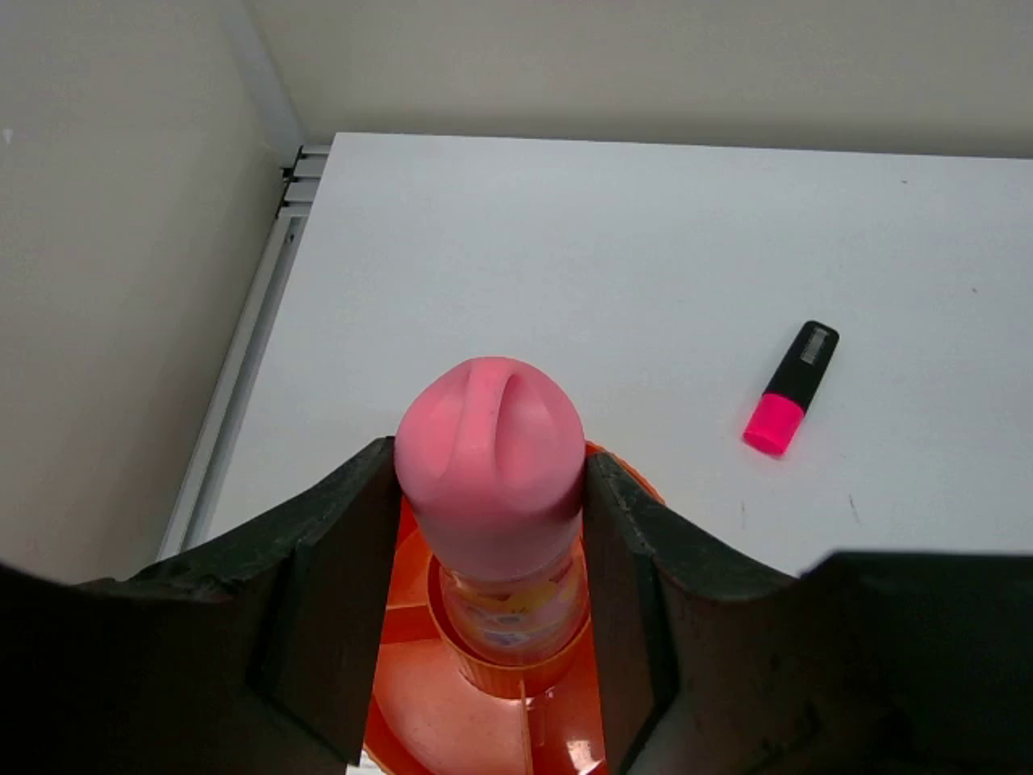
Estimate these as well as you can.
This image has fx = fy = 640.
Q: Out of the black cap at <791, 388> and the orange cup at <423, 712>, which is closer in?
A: orange cup
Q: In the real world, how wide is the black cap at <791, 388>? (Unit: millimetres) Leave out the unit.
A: 26
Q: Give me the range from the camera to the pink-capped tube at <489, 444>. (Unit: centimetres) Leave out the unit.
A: 12.2
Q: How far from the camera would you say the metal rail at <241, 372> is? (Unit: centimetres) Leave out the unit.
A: 43.6
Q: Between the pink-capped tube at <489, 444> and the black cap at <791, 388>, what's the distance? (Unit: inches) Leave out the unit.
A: 12.5
